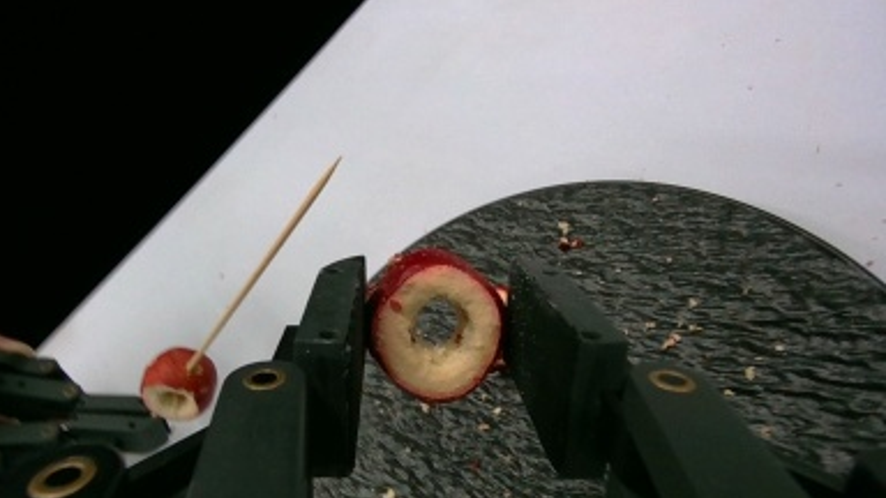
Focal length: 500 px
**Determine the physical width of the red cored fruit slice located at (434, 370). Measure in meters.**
About 0.029m across.

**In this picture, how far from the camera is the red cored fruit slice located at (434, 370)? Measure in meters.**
The red cored fruit slice located at (434, 370) sits about 0.101m away.

